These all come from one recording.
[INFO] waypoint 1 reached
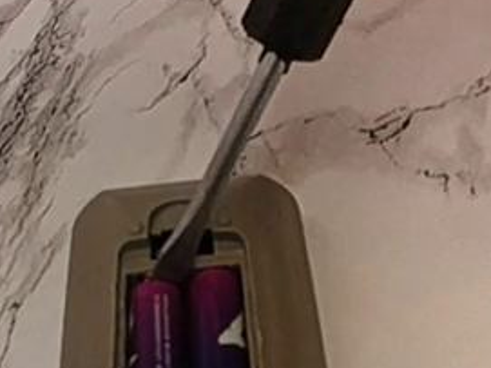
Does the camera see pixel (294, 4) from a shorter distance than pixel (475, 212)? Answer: Yes.
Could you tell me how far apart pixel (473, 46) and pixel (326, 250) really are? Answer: 0.073 metres.
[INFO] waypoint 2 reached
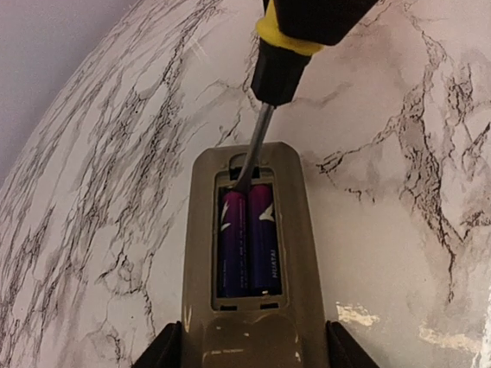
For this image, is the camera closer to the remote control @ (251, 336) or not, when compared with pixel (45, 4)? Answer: Yes.
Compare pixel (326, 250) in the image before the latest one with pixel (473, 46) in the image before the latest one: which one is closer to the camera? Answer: Pixel (326, 250) in the image before the latest one.
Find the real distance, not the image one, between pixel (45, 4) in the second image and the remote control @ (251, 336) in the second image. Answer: 0.716 metres.
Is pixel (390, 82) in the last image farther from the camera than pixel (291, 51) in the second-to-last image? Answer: Yes.
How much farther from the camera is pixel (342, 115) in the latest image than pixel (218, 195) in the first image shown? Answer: 0.035 metres.
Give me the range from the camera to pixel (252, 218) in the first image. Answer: 0.122 metres.
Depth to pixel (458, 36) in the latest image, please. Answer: 0.131 metres.
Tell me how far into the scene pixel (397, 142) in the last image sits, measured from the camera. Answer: 0.122 metres.
